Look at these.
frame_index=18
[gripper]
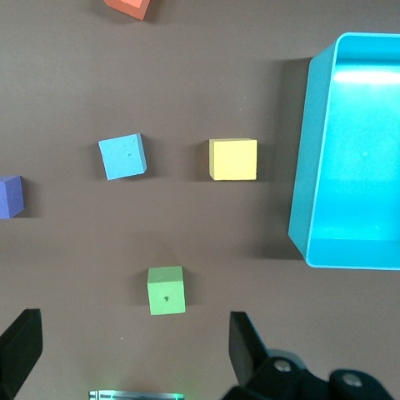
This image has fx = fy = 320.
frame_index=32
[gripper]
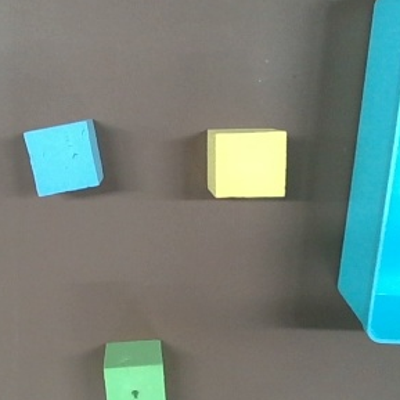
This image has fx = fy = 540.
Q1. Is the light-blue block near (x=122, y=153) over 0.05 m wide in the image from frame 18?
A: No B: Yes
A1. B

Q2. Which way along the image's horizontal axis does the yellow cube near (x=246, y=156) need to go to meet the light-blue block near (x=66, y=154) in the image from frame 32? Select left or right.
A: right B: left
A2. B

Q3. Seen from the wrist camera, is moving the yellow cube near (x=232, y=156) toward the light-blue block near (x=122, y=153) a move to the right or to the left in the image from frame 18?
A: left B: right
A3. A

